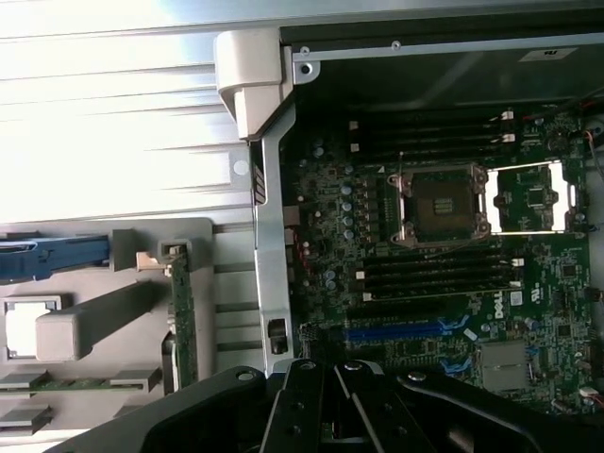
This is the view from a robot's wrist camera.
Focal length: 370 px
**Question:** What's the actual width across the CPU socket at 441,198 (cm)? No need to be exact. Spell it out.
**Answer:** Eight centimetres

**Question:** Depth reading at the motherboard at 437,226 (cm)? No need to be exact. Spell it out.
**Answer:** Thirty-five centimetres

